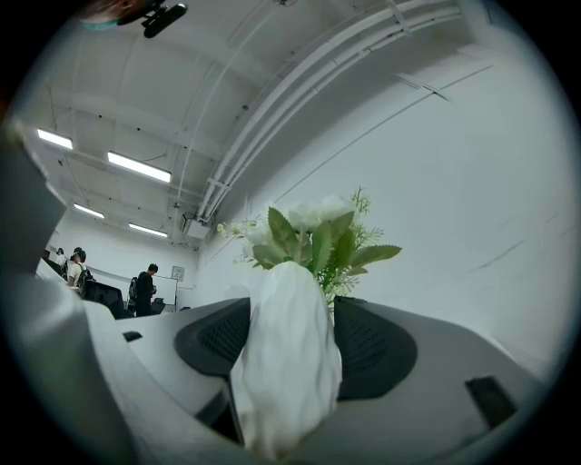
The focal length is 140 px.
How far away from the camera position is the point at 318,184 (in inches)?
48.59

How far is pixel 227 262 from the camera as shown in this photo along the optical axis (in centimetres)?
241.9

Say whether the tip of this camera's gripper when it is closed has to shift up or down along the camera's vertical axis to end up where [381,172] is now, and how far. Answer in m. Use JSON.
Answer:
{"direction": "up", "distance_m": 0.458}

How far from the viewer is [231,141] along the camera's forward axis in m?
2.235

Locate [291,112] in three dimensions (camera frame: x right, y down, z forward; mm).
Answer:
(12, -1325, 1259)

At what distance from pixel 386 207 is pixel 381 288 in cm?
48.3

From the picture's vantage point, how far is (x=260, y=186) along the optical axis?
2170 millimetres

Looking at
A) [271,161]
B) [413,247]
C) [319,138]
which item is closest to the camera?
[413,247]

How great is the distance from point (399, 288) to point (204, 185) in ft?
13.563

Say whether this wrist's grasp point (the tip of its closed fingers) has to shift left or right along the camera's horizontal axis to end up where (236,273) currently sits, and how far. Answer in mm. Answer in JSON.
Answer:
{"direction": "left", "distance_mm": 847}

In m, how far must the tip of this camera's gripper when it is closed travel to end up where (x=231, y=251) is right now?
2.530

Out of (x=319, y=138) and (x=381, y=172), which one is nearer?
(x=381, y=172)

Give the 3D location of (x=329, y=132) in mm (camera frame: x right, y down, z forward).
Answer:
(435, -1092, 1306)

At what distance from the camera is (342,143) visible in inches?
44.62

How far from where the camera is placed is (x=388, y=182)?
76.1 cm

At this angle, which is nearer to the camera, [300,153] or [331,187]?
[331,187]

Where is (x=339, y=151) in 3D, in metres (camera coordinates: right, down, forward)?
(0.456, -0.736, 1.133)

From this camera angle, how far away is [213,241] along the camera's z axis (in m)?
3.579

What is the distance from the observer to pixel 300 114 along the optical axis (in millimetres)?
1906

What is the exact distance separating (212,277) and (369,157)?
11.960ft

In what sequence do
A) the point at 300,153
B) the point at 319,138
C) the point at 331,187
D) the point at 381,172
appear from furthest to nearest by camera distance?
the point at 300,153, the point at 319,138, the point at 331,187, the point at 381,172

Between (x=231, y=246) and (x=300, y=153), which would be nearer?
(x=300, y=153)

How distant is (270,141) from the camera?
2403 millimetres

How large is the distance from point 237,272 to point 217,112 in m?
2.910

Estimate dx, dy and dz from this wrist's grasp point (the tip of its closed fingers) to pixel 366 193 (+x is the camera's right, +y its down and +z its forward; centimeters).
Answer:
(53.1, -30.7, 76.2)

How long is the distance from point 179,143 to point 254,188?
1.983 metres

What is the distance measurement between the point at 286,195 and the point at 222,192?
56.45 inches
